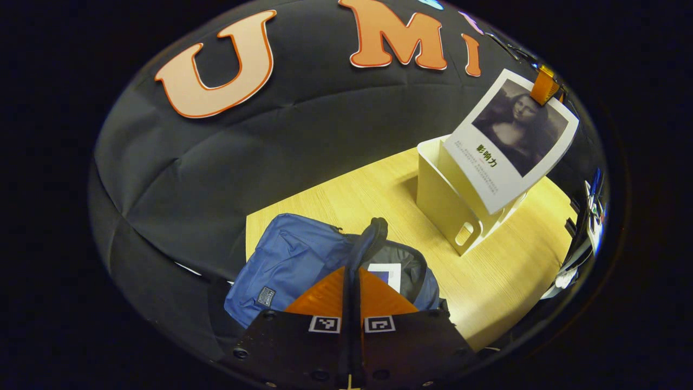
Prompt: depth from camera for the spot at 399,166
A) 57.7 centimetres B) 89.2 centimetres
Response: A

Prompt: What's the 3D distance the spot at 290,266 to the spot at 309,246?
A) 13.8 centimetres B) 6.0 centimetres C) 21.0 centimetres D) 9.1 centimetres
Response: B

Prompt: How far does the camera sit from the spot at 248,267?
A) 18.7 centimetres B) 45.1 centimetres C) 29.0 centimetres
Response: C

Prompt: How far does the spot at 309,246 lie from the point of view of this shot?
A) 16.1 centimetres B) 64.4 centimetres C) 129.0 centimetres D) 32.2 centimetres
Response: D

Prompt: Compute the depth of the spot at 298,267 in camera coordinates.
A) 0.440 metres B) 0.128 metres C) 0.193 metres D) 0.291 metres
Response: D

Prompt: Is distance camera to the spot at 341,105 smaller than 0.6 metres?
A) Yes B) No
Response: A

